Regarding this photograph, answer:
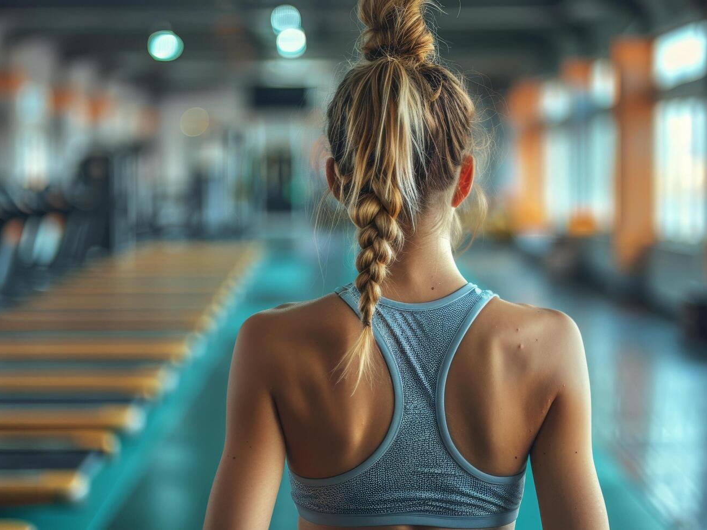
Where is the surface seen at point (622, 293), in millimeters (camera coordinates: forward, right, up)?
(10265, 3274, -346)

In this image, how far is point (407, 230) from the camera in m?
0.99

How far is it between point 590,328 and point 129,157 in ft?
20.1

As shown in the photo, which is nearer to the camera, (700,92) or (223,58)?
(700,92)

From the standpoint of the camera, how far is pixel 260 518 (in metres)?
1.00

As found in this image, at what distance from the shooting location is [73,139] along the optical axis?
18472 millimetres

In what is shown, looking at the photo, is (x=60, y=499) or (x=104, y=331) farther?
(x=104, y=331)

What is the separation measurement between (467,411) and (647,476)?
316cm

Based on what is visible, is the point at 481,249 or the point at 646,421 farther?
the point at 481,249

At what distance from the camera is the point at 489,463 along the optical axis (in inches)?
38.1

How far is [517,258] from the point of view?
15365mm

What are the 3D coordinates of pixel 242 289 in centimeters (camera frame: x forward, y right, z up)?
(963, -128, -28)

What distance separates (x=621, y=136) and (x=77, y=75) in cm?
1302

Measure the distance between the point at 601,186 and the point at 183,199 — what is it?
9194 millimetres

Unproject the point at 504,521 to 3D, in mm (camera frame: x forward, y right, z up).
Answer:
(1008, 181, -306)

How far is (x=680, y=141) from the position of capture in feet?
30.3

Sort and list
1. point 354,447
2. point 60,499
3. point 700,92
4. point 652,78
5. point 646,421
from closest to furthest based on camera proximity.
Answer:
point 354,447, point 60,499, point 646,421, point 700,92, point 652,78

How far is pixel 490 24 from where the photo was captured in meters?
13.4

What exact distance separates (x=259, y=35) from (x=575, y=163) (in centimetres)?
631

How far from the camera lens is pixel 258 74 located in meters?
22.3

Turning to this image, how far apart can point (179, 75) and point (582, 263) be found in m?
15.8

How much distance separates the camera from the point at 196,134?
1009 inches

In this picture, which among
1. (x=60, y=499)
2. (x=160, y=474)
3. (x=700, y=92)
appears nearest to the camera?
(x=60, y=499)
